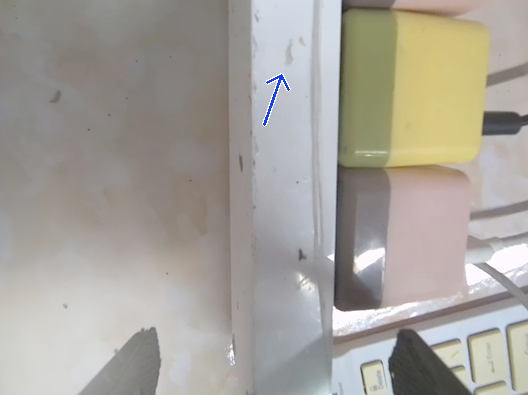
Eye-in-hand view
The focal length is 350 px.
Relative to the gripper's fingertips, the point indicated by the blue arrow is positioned 0.3 cm to the right, 6.6 cm up and 2.4 cm forward.
